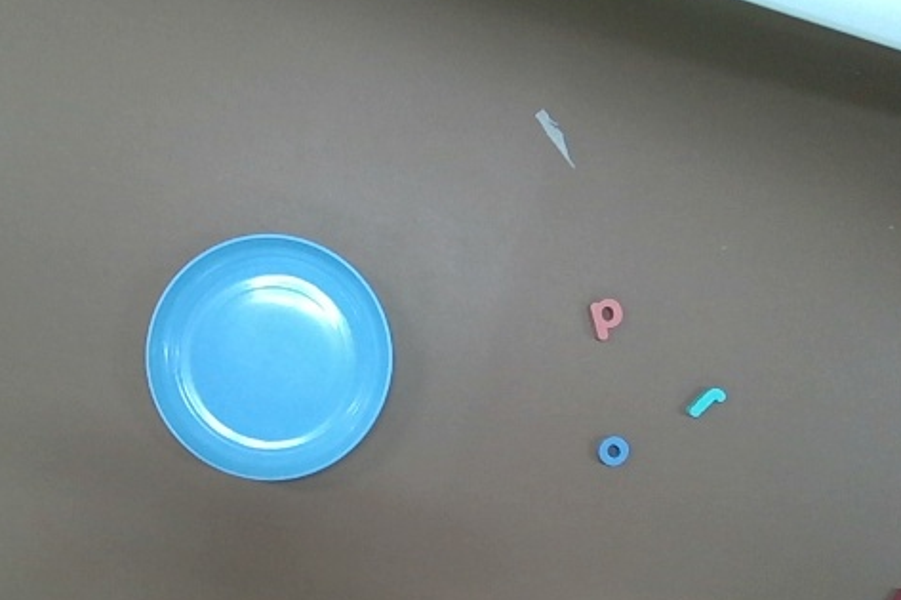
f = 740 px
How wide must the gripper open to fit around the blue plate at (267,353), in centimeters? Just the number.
19.7

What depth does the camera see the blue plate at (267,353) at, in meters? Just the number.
0.611

